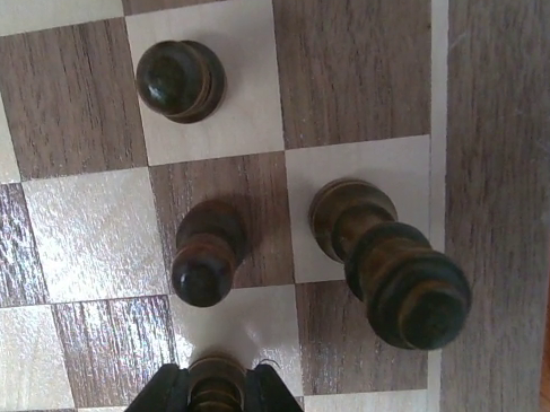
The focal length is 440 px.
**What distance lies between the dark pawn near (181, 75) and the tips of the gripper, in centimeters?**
6.5

